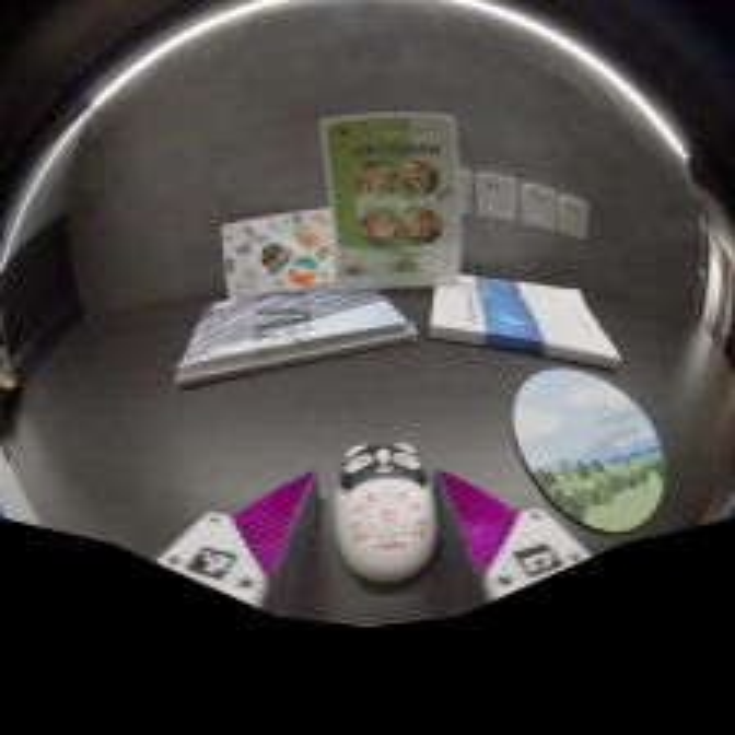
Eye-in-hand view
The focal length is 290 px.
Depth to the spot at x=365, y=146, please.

34.6 centimeters

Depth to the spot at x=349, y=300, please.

44.2 centimeters

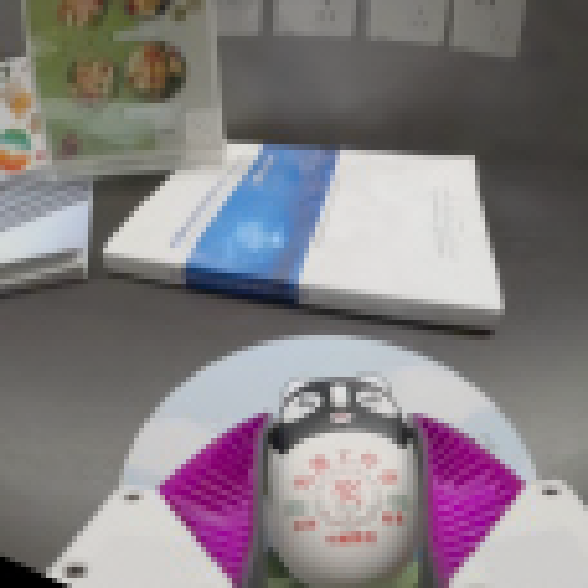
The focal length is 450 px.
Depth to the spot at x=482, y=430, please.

23.6 centimeters

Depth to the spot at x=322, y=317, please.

31.3 centimeters

